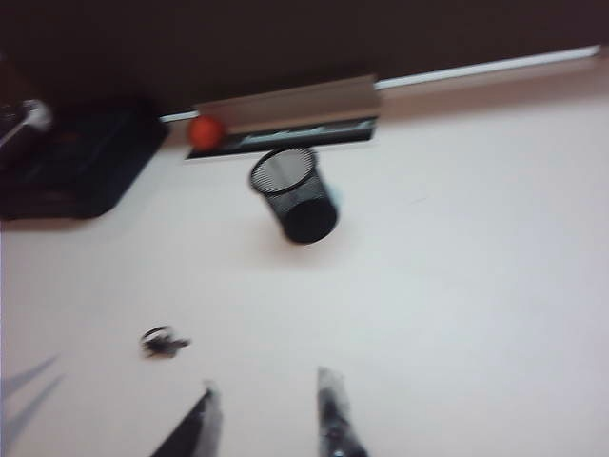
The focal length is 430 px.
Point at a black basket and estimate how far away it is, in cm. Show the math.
Position in the image: (293, 193)
Edges: (270, 153), (328, 235)
Span in pixels = sqrt((328 - 270)**2 + (235 - 153)**2) = 100 px
Actual span ~ 12.9 cm
Distance from the camera = focal length * actual span / span in pixels = 430 * 12.9 / 100 = 55.5 cm
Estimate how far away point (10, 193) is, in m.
0.807
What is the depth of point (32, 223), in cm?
87.2
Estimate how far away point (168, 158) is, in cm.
85.6
